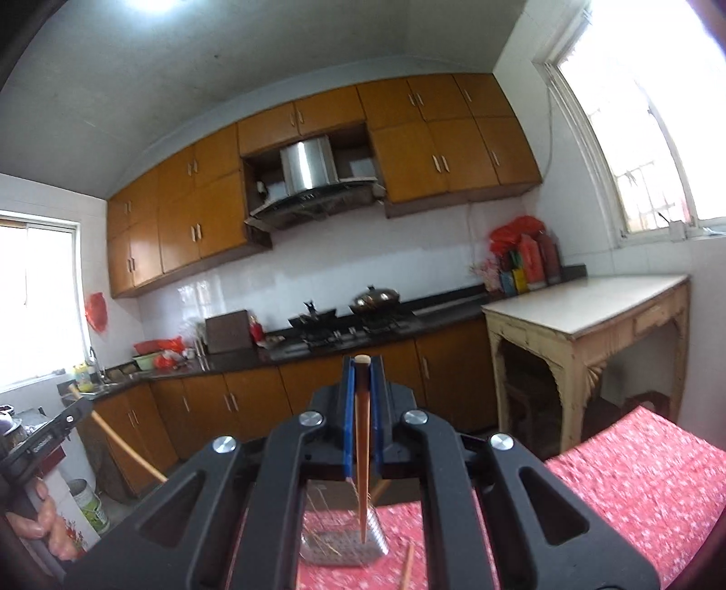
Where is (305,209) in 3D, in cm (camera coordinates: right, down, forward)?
(-34.6, -53.0, 163.6)

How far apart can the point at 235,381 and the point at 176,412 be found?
62.8 centimetres

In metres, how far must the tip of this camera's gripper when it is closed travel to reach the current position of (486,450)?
0.074

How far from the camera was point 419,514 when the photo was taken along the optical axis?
367 millimetres

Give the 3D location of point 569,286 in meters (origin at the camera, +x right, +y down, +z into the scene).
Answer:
(1.080, -0.053, 1.163)

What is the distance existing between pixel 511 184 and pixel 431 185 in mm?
560

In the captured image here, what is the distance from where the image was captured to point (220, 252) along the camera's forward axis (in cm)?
163.7

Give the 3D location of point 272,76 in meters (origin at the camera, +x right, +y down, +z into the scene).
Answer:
(-0.643, -1.583, 1.465)

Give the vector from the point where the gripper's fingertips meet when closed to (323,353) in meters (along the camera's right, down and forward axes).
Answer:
(-0.199, 0.254, 1.269)

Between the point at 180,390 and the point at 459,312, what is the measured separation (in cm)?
182.1

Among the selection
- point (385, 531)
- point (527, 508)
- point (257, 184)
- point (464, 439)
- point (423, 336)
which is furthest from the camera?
point (257, 184)

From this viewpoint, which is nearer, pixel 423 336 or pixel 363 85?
pixel 423 336

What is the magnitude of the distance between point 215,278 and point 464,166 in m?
1.991

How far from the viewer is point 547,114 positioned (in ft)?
3.734

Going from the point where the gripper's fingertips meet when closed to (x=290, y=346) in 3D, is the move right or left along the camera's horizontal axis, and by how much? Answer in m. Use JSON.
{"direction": "left", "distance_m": 0.434}

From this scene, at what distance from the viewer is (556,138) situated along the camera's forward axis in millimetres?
1168

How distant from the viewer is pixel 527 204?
1.774 metres

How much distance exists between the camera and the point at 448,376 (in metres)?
1.371

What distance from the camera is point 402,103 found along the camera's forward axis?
4.958ft

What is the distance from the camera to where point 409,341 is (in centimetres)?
137.9

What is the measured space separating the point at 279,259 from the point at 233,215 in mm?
493

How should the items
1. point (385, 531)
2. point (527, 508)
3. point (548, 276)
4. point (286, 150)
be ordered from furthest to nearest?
point (286, 150), point (548, 276), point (385, 531), point (527, 508)

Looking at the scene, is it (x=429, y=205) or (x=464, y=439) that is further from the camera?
(x=429, y=205)

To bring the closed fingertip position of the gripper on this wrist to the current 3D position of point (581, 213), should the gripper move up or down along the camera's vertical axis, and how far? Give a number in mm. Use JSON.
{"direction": "up", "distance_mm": 514}

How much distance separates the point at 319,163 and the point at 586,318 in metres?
1.642

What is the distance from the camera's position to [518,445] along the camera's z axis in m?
0.061
